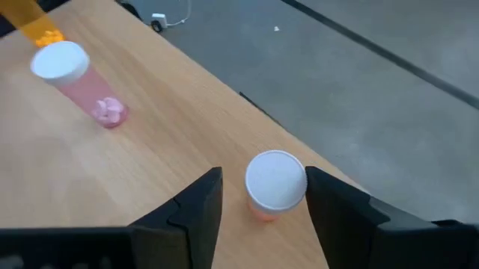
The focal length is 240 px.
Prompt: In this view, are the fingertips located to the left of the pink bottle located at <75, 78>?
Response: No

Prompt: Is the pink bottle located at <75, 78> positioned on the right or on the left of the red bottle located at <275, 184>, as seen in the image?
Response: Left

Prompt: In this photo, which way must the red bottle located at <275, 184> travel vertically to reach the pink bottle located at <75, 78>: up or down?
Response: Up

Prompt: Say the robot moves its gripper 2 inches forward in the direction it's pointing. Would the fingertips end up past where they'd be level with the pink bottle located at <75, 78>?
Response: Yes

